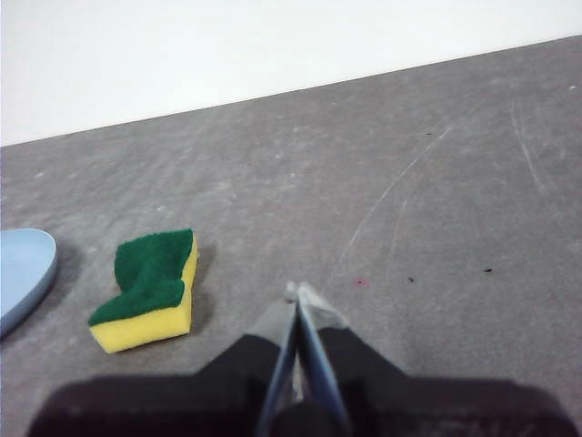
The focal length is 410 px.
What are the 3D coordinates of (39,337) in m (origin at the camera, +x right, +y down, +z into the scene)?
(-0.209, 0.097, 0.332)

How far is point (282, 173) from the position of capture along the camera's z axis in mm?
486

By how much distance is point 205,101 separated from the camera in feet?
2.571

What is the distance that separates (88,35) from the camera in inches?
28.60

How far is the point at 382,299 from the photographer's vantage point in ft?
0.944

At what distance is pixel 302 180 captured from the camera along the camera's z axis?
1.508 feet

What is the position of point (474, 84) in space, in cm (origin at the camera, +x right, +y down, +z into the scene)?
(25.1, -19.0, 58.9)

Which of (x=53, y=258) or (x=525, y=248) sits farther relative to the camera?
(x=53, y=258)

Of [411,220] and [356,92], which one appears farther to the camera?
[356,92]

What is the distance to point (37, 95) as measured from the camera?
31.26 inches

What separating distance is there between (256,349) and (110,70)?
0.809 meters

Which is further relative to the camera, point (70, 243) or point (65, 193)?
point (65, 193)

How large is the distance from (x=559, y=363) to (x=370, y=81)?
57.6 centimetres

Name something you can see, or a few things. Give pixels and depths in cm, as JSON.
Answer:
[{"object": "sponge", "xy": [150, 288], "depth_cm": 29.8}]

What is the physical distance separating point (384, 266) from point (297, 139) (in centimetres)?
29.2

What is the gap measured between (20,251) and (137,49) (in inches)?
17.86

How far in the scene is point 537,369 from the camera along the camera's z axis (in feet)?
0.734

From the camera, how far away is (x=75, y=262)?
1.363ft
